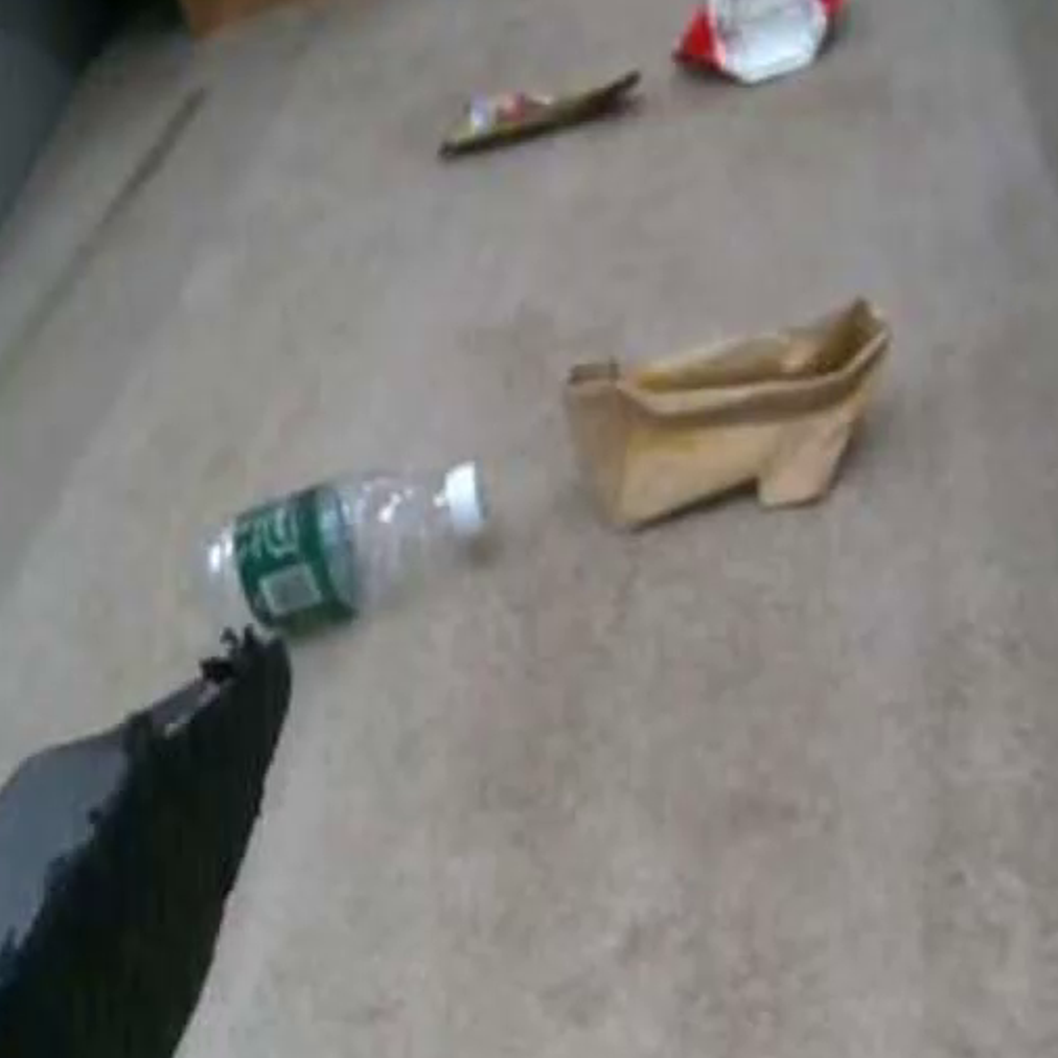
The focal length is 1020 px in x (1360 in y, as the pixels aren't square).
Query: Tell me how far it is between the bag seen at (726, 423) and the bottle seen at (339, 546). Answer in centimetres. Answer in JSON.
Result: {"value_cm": 23.8}
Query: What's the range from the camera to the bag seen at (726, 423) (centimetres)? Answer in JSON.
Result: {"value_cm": 59.4}
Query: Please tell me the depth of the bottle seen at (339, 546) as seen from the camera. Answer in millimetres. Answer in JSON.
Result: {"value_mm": 616}
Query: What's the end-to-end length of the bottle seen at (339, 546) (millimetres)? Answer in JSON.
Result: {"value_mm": 181}
